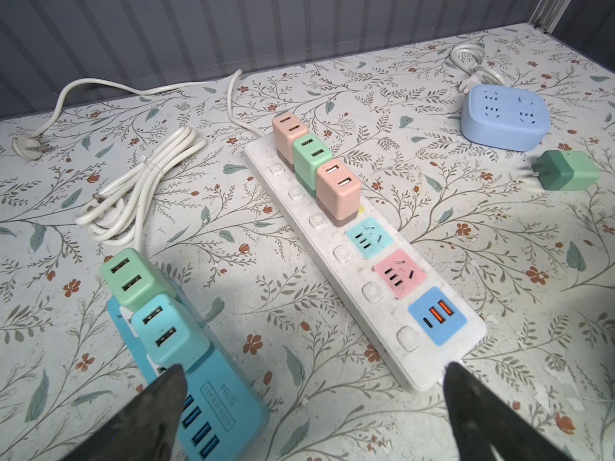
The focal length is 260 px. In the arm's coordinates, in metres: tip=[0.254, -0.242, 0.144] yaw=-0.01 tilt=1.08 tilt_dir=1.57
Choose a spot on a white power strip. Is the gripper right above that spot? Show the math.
White power strip: pixel (358, 271)
Going straight down, the gripper lands at: (316, 406)
Offset right in the image ≈ 0.039 m
Offset up in the image ≈ 0.091 m
Image right, in the arm's axes = (cos(yaw), sin(yaw)) = (cos(-0.01), sin(-0.01)) = (1.000, -0.010)
Image up, in the arm's axes = (-sin(yaw), cos(yaw)) = (0.010, 1.000)
Move = offset right × image right + offset up × image up = 0.039 × (1.000, -0.010) + 0.091 × (0.010, 1.000) = (0.040, 0.091) m
New position = tip + move = (0.254, -0.242) + (0.040, 0.091) = (0.294, -0.151) m
Length of the move = √(0.040² + 0.091²) = 0.099 m
Lined up (within 0.02 m)? 0.099 ≥ 0.02, so no
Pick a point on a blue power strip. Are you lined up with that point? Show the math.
Blue power strip: pixel (216, 402)
Going straight down, the gripper lands at: (316, 406)
Offset right in the image ≈ -0.069 m
Offset up in the image ≈ 0.000 m
Image right, in the arm's axes = (cos(yaw), sin(yaw)) = (cos(-0.01), sin(-0.01)) = (1.000, -0.010)
Image up, in the arm's axes = (-sin(yaw), cos(yaw)) = (0.010, 1.000)
Move = offset right × image right + offset up × image up = -0.069 × (1.000, -0.010) + 0.000 × (0.010, 1.000) = (-0.069, 0.001) m
New position = tip + move = (0.254, -0.242) + (-0.069, 0.001) = (0.185, -0.241) m
Length of the move = √((-0.069)² + 0.001²) = 0.069 m
Lined up (within 0.02 m)? 0.069 ≥ 0.02, so no
